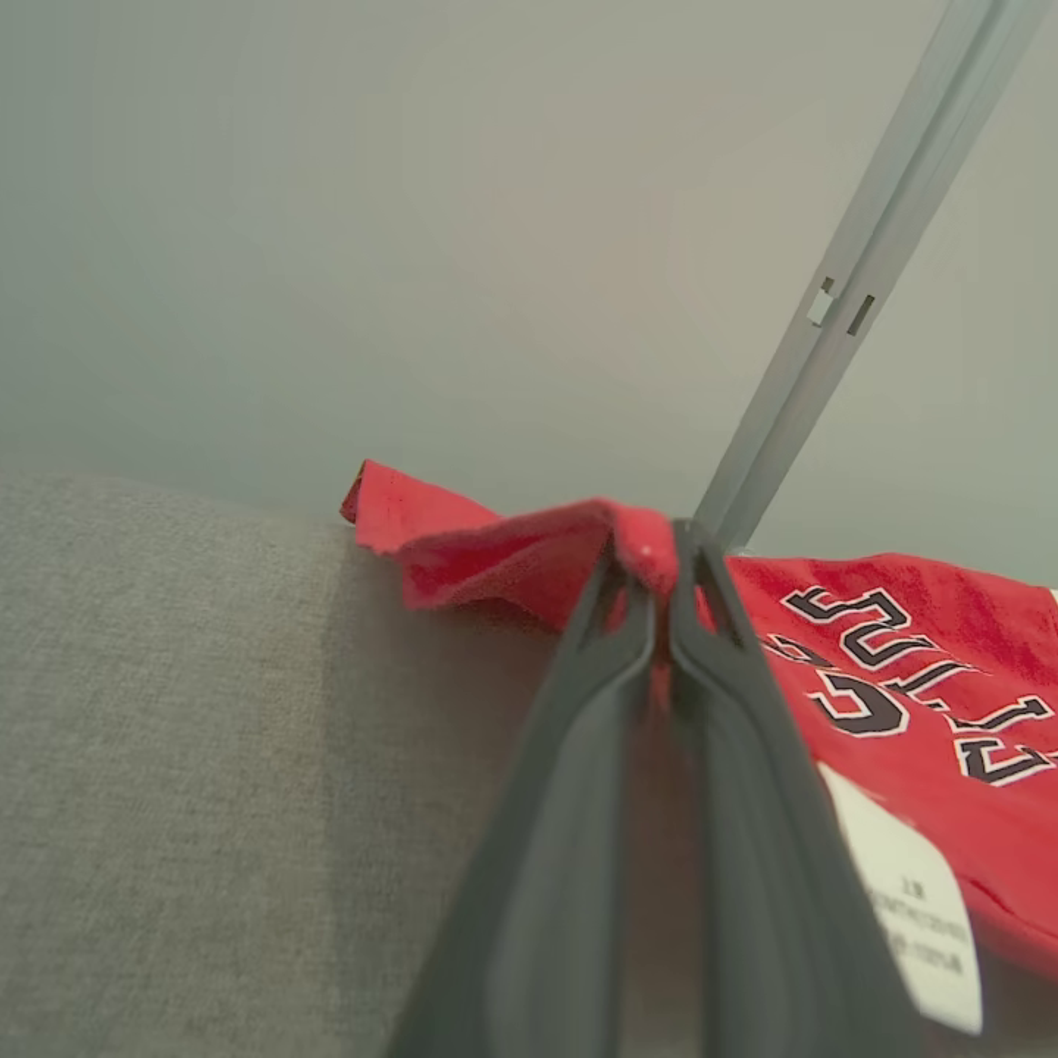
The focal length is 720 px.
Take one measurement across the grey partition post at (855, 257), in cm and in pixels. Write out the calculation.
Physical span ≈ 6.0 cm
Edges: (831, 244), (895, 279)
Span in pixels = √((895 - 831)² + (279 - 244)²) = 73 px
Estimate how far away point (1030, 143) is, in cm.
53.2
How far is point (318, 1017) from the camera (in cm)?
12.8
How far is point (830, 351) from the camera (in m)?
0.616
